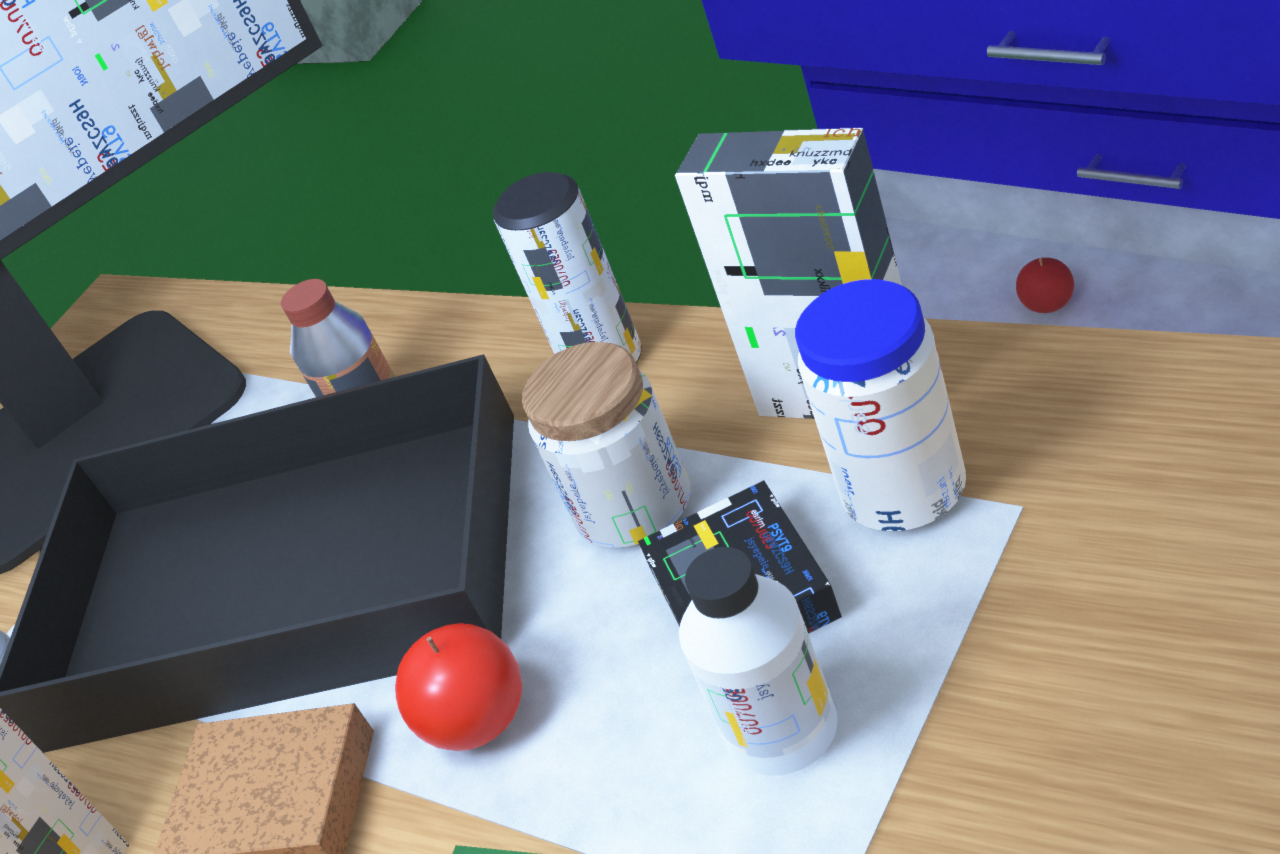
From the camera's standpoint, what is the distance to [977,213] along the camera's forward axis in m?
2.007

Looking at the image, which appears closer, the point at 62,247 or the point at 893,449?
the point at 893,449

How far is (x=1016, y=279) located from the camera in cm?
193.8

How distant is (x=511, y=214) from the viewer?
0.916 metres

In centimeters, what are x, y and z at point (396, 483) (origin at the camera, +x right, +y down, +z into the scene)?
(-15.1, 3.5, 97.9)

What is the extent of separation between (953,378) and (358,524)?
1.200 feet

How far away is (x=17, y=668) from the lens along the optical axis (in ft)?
2.949

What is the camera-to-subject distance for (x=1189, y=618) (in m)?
0.740

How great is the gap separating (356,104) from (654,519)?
241.0 centimetres

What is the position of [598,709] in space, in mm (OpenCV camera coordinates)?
(-21, 144, 806)

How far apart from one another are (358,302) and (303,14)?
20.5 centimetres

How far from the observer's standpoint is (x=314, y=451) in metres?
1.010

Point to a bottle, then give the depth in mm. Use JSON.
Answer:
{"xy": [755, 665], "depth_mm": 691}

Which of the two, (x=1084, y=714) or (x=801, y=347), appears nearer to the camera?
(x=1084, y=714)

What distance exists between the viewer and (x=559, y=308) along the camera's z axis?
3.108 ft

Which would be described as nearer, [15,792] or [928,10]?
[15,792]

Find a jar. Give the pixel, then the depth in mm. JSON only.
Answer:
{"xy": [880, 404], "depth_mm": 762}

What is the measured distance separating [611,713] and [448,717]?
0.275 ft

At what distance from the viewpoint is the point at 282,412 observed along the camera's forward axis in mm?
987
